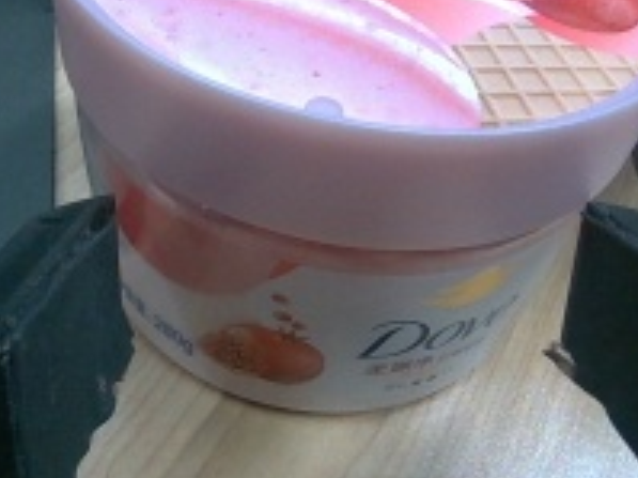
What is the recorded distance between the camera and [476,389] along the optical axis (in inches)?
5.43

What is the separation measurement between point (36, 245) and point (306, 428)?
66 millimetres

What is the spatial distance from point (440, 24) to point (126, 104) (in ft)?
0.138

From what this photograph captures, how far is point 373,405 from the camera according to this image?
0.420 ft

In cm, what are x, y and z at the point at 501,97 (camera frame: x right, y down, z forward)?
(2.2, -1.7, 8.4)

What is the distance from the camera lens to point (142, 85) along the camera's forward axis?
82mm

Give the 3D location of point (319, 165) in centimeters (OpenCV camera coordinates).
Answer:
(0.0, -0.9, 8.1)

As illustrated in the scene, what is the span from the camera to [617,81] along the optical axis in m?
0.089

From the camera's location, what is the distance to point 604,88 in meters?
0.088

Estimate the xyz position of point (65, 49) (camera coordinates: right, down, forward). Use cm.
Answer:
(-3.5, -2.6, 9.5)

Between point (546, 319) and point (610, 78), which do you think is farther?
point (546, 319)

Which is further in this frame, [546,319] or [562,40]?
[546,319]

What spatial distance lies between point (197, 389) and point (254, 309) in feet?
0.104

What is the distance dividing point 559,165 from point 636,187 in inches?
4.28

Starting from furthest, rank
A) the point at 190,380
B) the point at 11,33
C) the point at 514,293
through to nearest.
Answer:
the point at 11,33, the point at 190,380, the point at 514,293

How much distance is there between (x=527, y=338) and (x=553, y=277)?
0.74 inches

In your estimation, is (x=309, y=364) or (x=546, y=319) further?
(x=546, y=319)

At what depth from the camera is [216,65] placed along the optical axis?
3.13 inches

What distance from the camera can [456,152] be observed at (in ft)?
0.261

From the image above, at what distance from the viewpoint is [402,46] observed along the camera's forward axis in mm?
87

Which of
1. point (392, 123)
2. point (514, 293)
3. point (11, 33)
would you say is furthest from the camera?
point (11, 33)

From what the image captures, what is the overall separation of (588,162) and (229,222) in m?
0.047

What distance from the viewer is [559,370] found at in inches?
5.62
